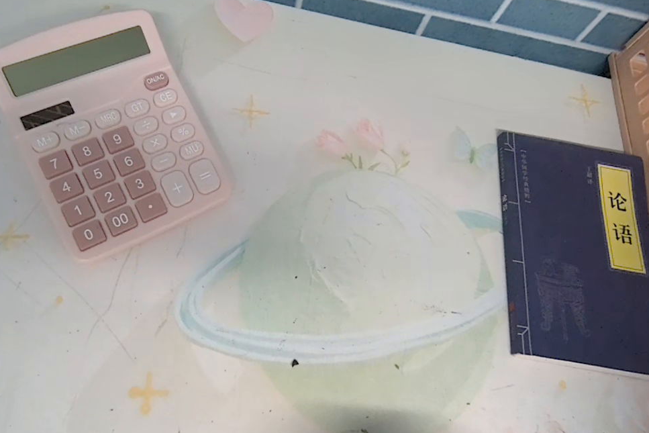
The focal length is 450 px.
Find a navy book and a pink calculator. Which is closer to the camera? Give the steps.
Navy book: at (582, 275), depth ≈ 35.9 cm
Pink calculator: at (117, 152), depth ≈ 30.7 cm
Compare the depths: 30.7 < 35.9
Closer to the camera: pink calculator
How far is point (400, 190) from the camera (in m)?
0.36
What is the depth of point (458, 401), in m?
0.32
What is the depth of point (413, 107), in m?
0.39
